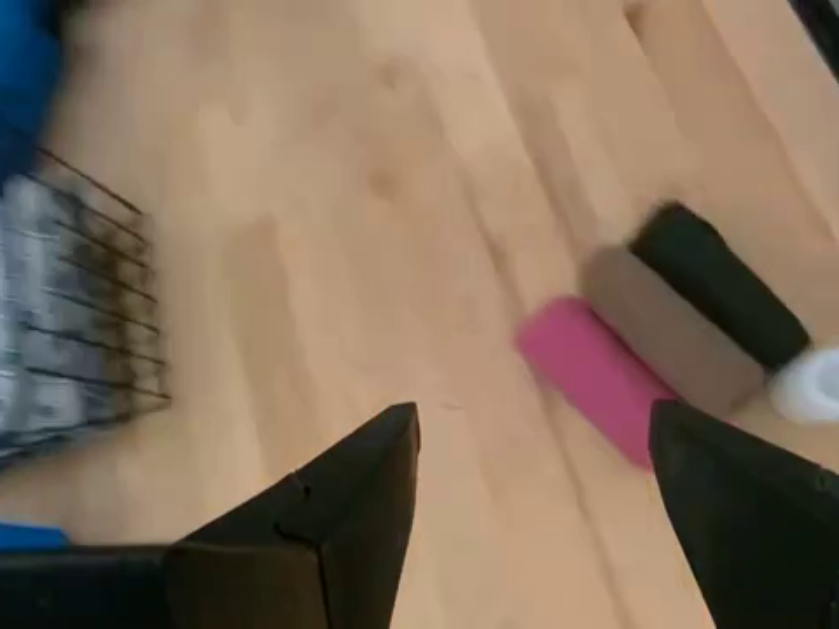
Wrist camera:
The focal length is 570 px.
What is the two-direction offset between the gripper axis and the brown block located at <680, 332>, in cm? right 8.8, down 4.8
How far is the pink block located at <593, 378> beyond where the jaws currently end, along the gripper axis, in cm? 17.7
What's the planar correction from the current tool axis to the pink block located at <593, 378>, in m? right 0.048, down 0.077
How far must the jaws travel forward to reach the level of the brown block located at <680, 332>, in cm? 16.9
